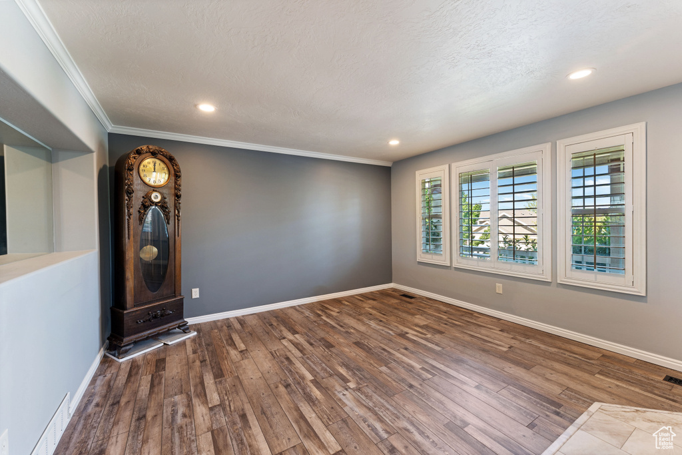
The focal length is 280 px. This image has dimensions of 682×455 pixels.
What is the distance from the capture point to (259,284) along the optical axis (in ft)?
13.2

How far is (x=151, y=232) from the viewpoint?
287 cm

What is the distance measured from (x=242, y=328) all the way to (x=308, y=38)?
10.1 ft

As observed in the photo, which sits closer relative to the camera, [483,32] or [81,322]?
[483,32]

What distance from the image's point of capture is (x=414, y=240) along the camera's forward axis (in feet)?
15.9

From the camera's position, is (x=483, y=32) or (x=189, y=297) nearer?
(x=483, y=32)

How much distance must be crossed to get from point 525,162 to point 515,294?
1621 millimetres

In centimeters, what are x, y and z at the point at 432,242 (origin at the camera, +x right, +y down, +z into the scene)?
(148, 24, 447)

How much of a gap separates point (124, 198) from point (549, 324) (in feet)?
15.4

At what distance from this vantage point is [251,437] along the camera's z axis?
1663 mm

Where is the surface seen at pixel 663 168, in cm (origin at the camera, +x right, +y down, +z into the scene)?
(278, -51, 238)

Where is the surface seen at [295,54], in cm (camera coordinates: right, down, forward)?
(-31, -116, 186)

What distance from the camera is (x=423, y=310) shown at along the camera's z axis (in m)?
3.99

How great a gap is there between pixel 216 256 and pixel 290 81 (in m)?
2.51

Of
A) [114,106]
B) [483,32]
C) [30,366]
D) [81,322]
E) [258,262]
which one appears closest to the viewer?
[30,366]

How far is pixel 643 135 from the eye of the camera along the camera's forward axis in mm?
2461

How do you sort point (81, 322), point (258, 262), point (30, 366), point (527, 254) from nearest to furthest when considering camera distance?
point (30, 366) < point (81, 322) < point (527, 254) < point (258, 262)

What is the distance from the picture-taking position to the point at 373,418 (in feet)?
5.96

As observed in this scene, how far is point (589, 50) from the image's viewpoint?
5.99 feet

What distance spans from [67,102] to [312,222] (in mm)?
3059

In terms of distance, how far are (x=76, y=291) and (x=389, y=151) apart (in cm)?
404

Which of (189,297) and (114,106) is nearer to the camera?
(114,106)

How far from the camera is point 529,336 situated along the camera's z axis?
3.02 m
